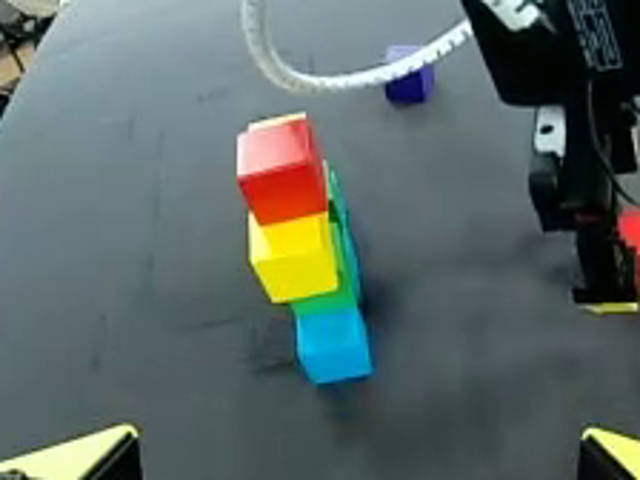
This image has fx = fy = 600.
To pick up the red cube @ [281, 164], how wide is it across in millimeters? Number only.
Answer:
34
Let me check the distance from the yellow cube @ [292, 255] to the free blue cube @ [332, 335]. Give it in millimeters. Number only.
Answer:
55
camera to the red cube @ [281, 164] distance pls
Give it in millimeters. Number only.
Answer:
236
